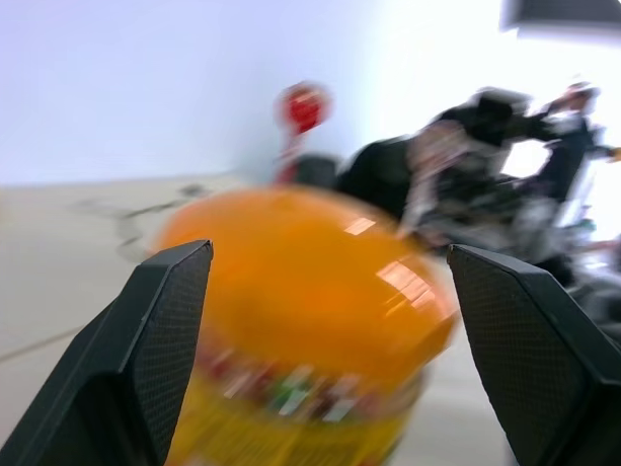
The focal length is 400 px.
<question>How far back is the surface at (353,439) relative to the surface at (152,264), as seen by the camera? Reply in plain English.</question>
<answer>The distance from the camera to the surface at (353,439) exceeds that to the surface at (152,264) by 57 mm.</answer>
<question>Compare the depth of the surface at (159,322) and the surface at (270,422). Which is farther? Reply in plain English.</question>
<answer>Comparing the surface at (270,422) and the surface at (159,322), the more distant object is the surface at (270,422).</answer>
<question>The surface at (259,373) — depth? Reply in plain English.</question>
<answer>The depth of the surface at (259,373) is 125 mm.</answer>
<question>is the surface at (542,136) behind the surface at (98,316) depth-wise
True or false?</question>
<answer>true</answer>
